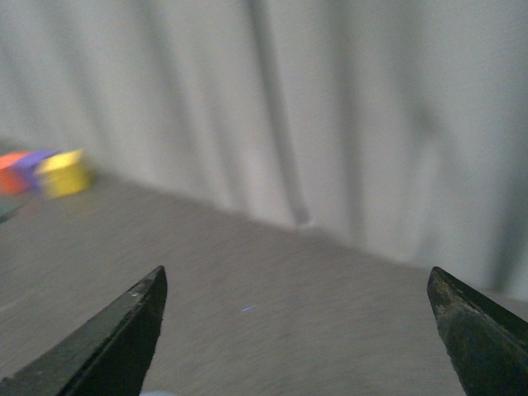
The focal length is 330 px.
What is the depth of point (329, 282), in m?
0.399
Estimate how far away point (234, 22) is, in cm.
37.7
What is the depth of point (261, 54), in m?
0.382
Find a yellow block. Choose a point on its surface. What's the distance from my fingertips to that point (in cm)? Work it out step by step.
Where the fingertips would meet: at (290, 275), depth ≈ 10.0 cm
Yellow block: at (63, 173), depth ≈ 64.6 cm
Ahead = object depth - fingertip depth = 64.6 - 10.0 = 54.6 cm
Right of the fingertips ≈ -40.7 cm
Down from the fingertips ≈ -7.9 cm
Distance = √(ahead² + right² + down²) = √(54.6² + (-40.7)² + (-7.9)²) = 68.6 cm
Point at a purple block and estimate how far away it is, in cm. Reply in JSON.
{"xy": [26, 165], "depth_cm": 68.7}
